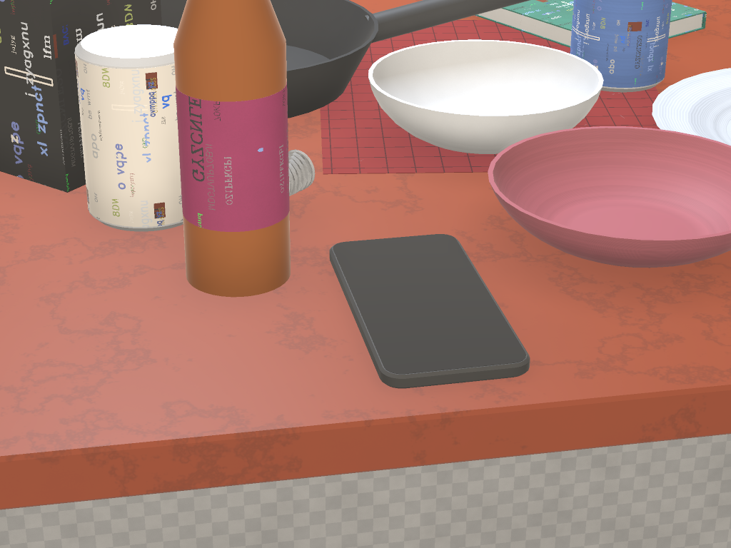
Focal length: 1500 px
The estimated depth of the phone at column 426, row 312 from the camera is 0.802 metres.
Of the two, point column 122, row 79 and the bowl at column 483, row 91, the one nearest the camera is point column 122, row 79.
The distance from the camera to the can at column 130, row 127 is 0.878 metres.
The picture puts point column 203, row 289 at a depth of 0.839 metres.
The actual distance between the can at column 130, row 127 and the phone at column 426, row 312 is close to 0.215 metres.
